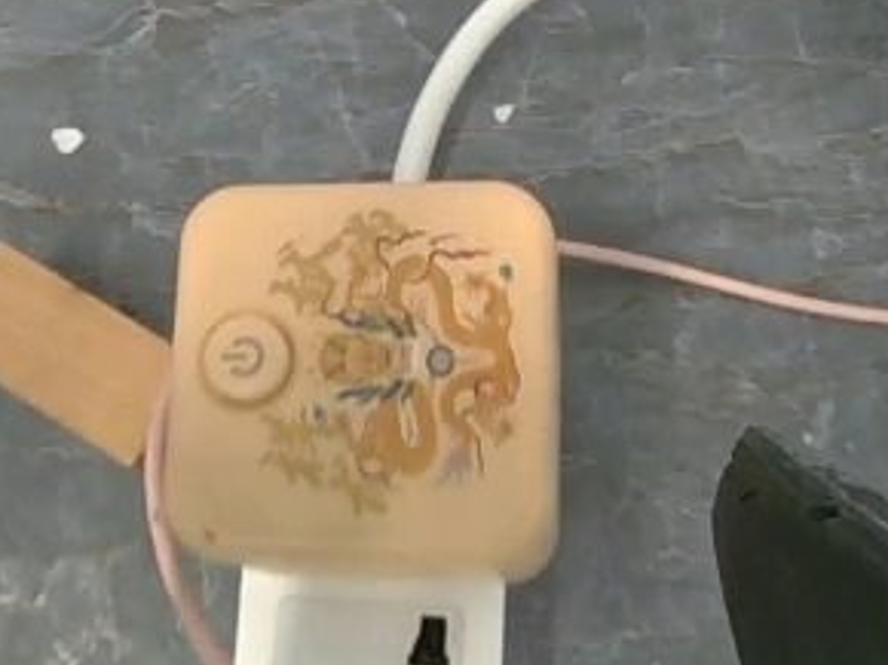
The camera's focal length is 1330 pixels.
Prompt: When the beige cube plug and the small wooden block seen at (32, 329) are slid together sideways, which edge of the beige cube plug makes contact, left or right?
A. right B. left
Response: B

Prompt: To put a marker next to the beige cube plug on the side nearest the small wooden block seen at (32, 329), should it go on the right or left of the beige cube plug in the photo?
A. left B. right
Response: A

